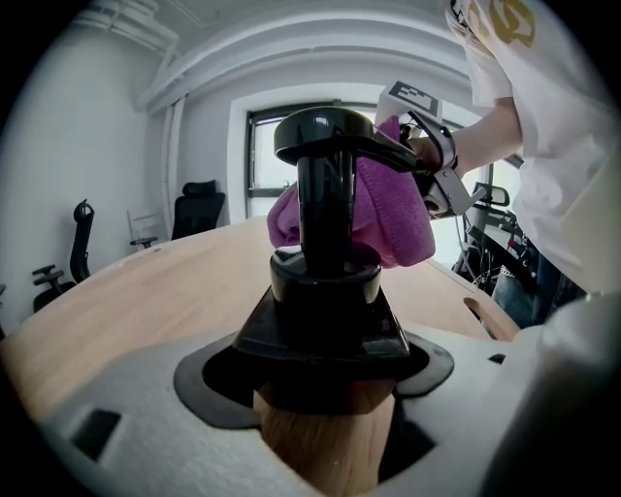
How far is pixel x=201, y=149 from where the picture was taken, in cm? ~111.4 centimetres
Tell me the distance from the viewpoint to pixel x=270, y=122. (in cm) ~120.6 centimetres
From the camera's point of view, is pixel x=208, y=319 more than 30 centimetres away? no
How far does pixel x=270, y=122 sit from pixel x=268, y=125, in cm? ~5.2 centimetres
